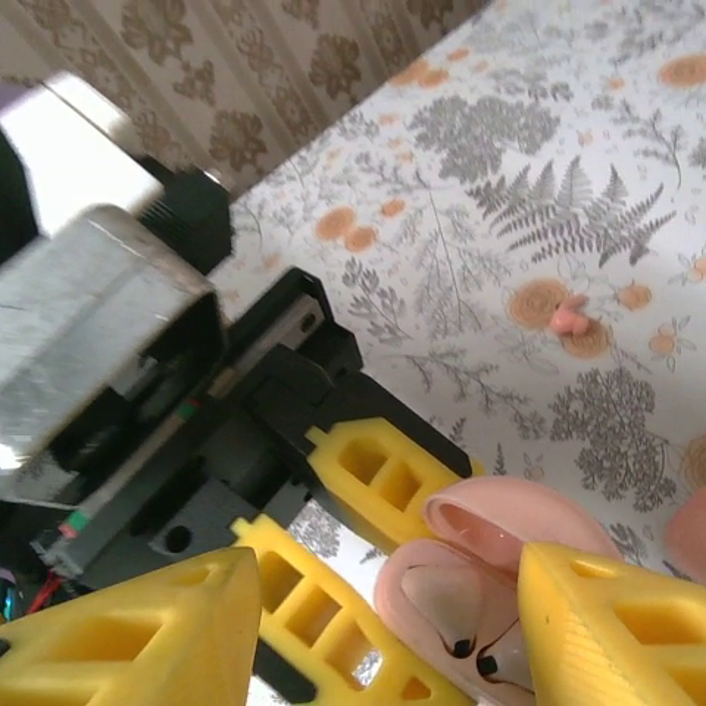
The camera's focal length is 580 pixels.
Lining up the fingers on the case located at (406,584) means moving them 0.00 meters to the right and 0.02 meters down.
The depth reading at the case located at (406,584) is 0.12 meters.
